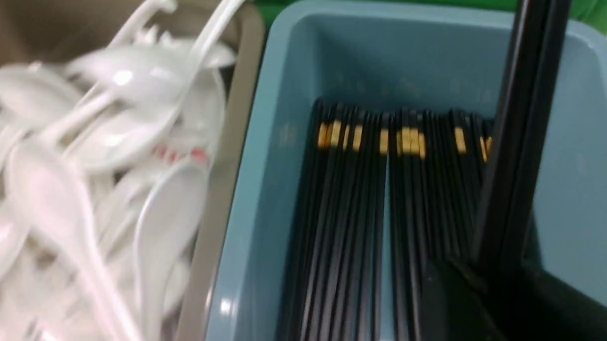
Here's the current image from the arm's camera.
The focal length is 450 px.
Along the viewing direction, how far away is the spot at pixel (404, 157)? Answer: 0.337m.
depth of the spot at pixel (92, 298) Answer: 0.251m.
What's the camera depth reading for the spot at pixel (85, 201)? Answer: 0.272m.
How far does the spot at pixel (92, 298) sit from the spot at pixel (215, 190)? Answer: 0.089m.
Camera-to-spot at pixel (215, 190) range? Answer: 0.252m.
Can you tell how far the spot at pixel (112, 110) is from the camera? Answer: 0.288m.
